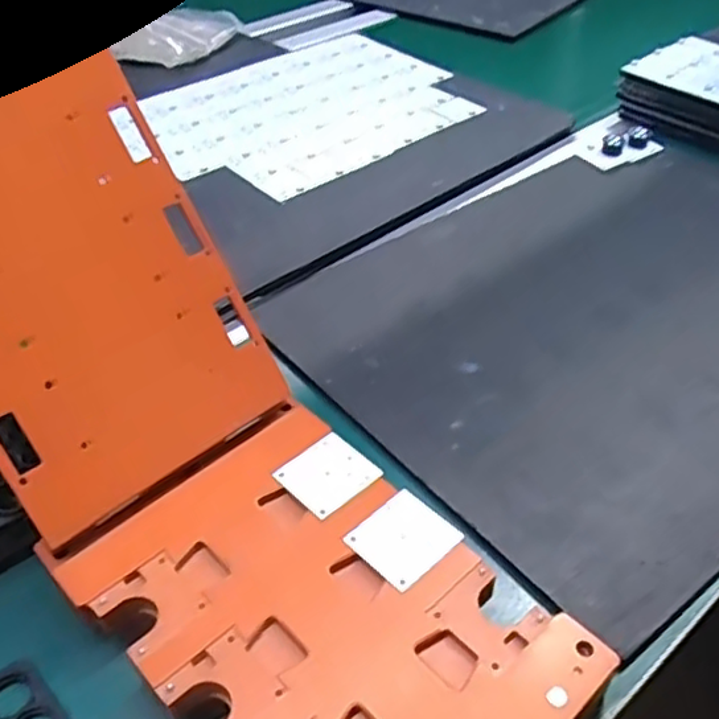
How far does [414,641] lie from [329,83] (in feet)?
2.236

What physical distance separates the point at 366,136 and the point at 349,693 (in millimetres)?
576

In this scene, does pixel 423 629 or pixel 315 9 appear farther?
pixel 315 9

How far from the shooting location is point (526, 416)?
0.509 m

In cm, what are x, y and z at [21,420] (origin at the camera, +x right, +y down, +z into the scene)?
(-17.0, 3.1, 38.4)

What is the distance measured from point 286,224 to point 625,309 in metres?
0.295

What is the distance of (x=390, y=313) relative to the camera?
60.8 cm

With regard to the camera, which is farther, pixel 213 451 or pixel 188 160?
pixel 188 160

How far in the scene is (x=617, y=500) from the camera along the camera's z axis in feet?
1.501

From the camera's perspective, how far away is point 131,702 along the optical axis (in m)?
0.378

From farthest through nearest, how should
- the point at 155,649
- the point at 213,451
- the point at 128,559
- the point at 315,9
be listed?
the point at 315,9 → the point at 213,451 → the point at 128,559 → the point at 155,649

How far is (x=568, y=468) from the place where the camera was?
47.8 cm

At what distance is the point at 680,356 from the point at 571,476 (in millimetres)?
142

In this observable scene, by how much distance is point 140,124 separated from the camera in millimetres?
431

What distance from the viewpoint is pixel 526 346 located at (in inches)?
22.06

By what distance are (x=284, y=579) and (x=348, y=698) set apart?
68mm

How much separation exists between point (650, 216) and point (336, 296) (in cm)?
29.3

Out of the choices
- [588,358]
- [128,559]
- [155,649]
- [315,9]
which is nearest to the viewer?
[155,649]

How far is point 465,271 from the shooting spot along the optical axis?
2.053 feet

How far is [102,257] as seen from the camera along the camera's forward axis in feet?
1.355

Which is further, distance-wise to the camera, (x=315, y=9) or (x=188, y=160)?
(x=315, y=9)

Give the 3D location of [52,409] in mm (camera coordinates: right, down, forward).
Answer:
(-158, 25, 392)

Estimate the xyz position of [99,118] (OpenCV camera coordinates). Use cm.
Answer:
(-14.3, -13.2, 41.8)
